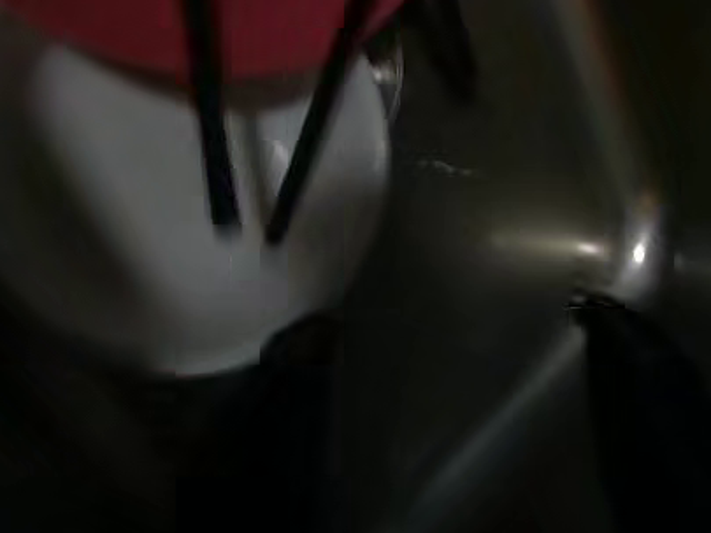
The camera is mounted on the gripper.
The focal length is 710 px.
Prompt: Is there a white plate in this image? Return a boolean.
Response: true

